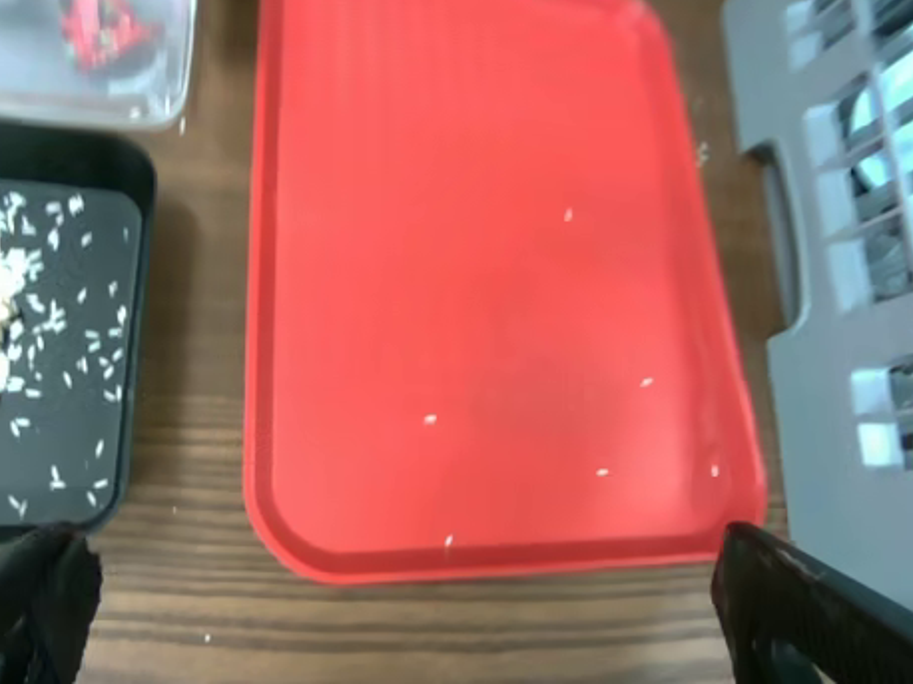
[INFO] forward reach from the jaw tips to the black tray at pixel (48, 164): 9.7 in
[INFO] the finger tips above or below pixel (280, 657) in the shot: Above
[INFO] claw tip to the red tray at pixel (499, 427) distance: 10.4 in
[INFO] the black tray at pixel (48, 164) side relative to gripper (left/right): Left
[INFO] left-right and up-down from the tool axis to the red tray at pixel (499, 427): 2.0 in right; 5.2 in down
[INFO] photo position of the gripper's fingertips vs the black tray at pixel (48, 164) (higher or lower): Lower
